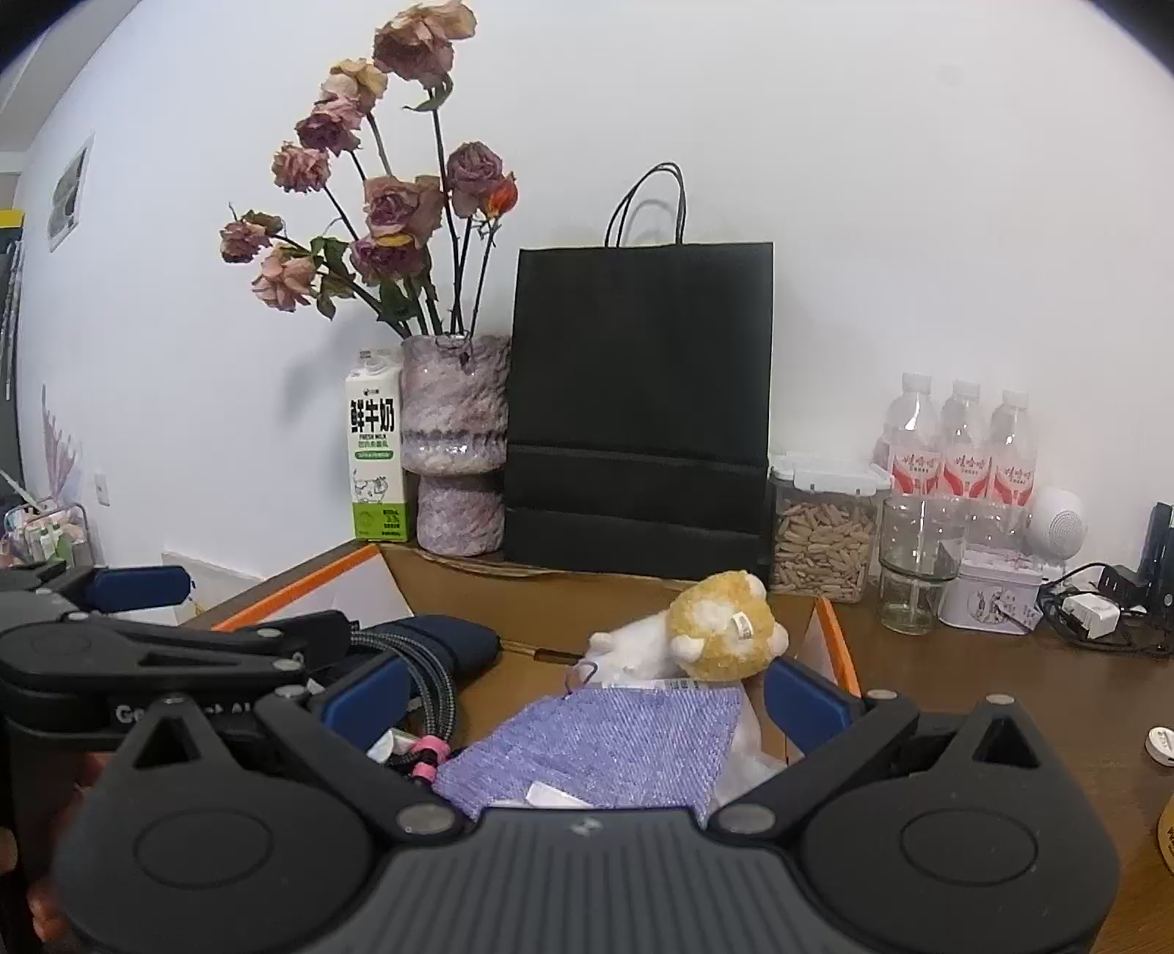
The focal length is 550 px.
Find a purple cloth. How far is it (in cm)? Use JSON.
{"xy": [605, 746], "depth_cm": 23.2}
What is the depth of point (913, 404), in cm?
47.5
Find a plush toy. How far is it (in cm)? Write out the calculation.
Pixel: (723, 630)
Opposite edges: (698, 583), (745, 677)
Span in the image = sqrt((745 - 698)**2 + (677 - 583)**2) = 105 px
Real span ~ 5.2 cm
Depth = focal length * real span / span in the image = 550 * 5.2 / 105 = 27.2 cm
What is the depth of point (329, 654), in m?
0.173
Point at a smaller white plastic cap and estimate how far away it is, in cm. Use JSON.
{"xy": [910, 382], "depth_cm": 46.9}
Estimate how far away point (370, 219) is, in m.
0.409
